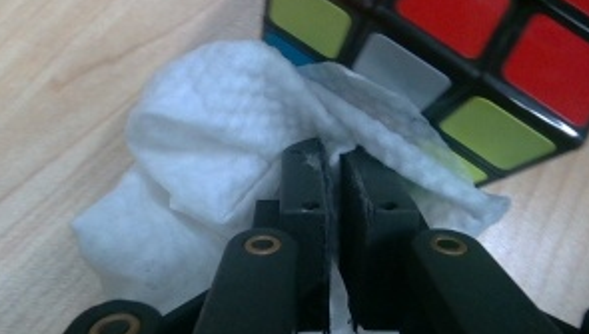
* **true distance the surface at (560, 251) to the surface at (240, 119):** 9.4 centimetres.
* **can see the crumpled white wipe:** Yes.
* **camera depth of the surface at (212, 143):** 9.1 centimetres.
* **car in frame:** No.
